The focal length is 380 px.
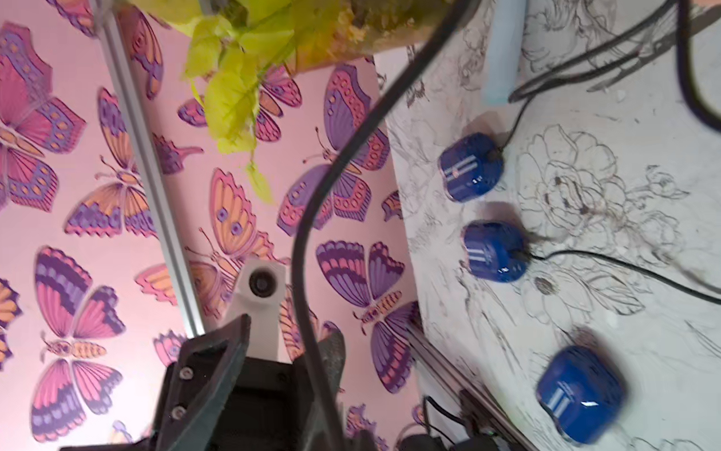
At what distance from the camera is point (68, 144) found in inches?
23.85

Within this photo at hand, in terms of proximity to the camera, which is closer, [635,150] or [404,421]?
[635,150]

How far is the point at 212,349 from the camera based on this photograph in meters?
0.206

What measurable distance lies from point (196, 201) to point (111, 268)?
0.591 ft

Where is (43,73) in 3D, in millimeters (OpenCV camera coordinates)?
(-501, -223, 586)

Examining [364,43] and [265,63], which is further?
[364,43]

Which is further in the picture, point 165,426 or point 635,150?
point 635,150

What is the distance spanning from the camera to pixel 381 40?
342 mm

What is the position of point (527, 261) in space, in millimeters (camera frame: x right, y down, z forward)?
(146, 30, 350)

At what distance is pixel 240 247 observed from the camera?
68.9 cm

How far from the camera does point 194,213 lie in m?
0.663

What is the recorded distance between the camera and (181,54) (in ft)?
2.071

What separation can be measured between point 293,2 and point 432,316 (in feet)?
1.580

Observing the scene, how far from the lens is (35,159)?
59.7 centimetres

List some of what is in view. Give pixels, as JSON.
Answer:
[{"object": "black cable", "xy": [306, 230]}]

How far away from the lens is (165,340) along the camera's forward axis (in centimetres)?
68.1

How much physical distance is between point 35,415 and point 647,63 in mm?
932

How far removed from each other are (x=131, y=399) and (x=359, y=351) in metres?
0.431
